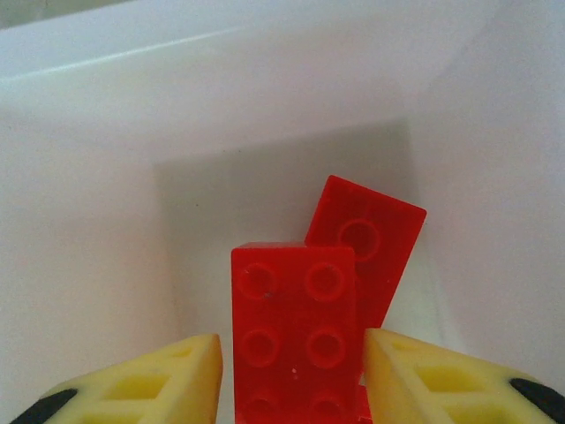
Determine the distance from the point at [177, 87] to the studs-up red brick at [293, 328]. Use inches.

2.5 in

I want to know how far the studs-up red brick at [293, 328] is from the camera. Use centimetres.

8.5 cm

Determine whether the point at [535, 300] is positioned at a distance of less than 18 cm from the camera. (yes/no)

yes

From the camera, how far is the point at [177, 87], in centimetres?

7.6 cm

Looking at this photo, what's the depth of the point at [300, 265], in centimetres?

8.5 cm

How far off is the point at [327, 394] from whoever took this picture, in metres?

0.086 m

